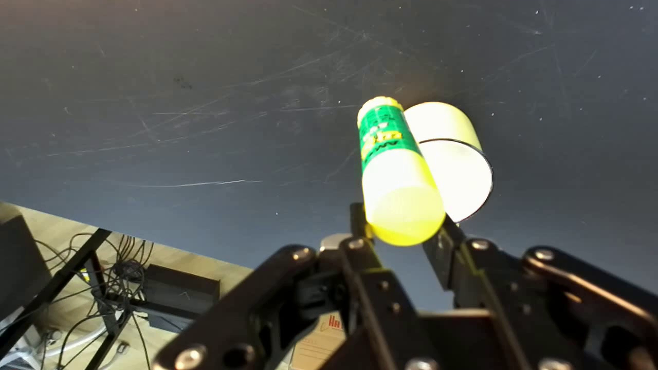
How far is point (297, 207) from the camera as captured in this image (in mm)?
489

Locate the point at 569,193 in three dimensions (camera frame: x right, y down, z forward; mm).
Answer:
(264, 7, 417)

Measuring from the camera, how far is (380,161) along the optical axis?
0.160 metres

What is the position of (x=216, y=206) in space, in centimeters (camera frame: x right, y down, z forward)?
(-15.4, 2.6, 50.8)

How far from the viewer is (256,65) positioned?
379 millimetres

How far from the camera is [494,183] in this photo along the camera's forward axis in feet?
1.386

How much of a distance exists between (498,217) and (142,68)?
43.5 centimetres

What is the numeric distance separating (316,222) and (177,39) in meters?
0.266

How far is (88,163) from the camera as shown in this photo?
494 millimetres

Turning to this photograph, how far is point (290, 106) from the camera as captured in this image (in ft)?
1.318

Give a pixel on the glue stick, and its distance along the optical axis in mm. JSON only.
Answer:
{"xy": [393, 154], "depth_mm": 159}

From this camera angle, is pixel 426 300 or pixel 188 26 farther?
pixel 426 300

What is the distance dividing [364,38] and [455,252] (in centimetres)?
26.7

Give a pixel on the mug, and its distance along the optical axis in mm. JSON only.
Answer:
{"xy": [460, 175], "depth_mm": 321}

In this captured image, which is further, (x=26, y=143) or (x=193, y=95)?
(x=26, y=143)

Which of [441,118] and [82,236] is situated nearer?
[441,118]

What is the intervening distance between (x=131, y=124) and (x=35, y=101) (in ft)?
0.384

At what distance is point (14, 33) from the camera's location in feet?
1.306

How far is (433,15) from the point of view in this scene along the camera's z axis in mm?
328
